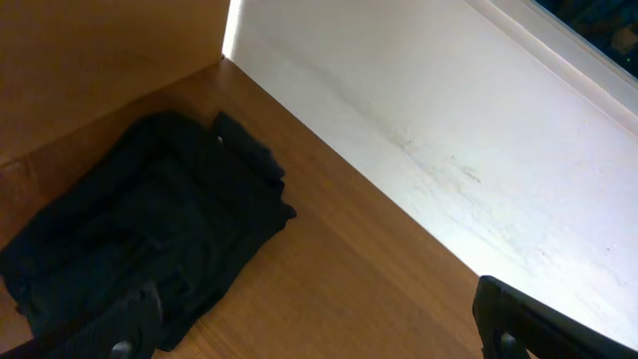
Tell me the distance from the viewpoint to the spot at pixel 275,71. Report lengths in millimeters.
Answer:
655 millimeters
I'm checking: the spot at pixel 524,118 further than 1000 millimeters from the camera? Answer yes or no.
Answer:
no
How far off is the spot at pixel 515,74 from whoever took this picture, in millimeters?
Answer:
421 millimeters
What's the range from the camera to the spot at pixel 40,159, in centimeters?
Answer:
47.4 centimeters
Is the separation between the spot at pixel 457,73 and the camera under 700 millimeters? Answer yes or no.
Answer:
yes
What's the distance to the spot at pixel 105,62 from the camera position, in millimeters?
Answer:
476 millimeters
